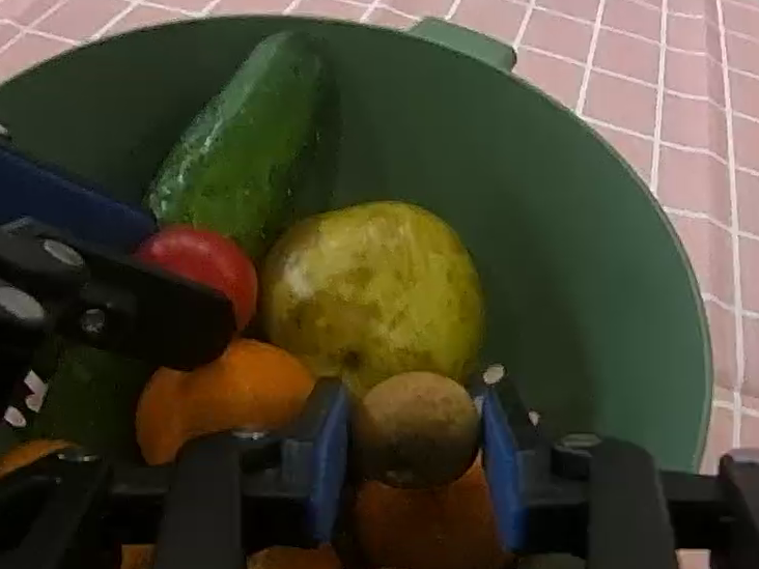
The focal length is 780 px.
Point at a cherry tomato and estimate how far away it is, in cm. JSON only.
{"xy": [201, 252], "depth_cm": 16.3}
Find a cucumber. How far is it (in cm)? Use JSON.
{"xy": [230, 177], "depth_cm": 19.2}
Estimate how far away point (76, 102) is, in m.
0.202
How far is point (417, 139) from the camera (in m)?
0.229
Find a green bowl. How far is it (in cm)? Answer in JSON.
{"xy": [593, 294], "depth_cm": 19.9}
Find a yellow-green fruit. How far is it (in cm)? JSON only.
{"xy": [415, 425], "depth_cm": 14.0}
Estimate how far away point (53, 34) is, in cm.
34.3
